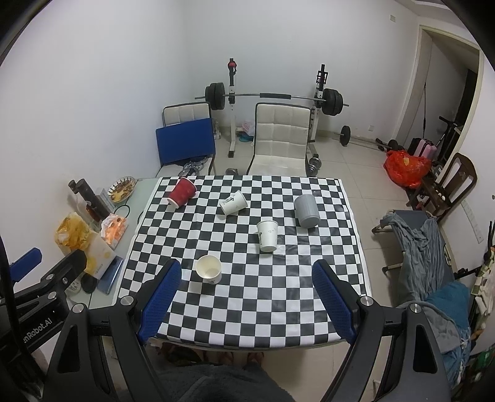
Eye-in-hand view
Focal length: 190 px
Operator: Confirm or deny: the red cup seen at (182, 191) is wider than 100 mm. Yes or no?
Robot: no
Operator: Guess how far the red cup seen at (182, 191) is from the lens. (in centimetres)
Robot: 73.0 cm
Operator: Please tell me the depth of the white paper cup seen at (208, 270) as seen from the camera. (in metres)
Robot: 0.517 m
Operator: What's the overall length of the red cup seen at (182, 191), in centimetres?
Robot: 12.1 cm
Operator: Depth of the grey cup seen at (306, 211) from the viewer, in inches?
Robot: 25.4 in
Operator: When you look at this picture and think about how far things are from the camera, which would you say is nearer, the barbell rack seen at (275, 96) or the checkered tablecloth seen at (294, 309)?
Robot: the checkered tablecloth
